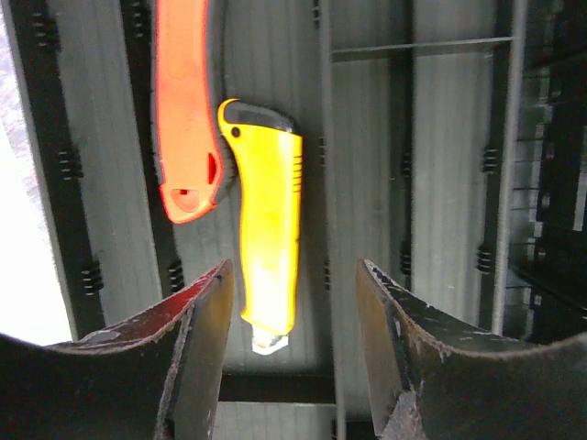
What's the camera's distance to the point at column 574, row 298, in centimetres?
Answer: 31.9
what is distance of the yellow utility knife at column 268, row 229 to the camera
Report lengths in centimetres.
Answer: 18.5
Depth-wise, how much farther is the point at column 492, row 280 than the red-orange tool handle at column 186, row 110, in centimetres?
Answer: 6.8
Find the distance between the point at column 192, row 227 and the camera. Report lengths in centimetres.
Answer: 21.0
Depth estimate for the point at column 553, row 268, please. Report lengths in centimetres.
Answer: 35.8
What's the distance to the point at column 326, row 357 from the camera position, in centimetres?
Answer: 22.1
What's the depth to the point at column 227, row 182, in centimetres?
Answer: 18.3
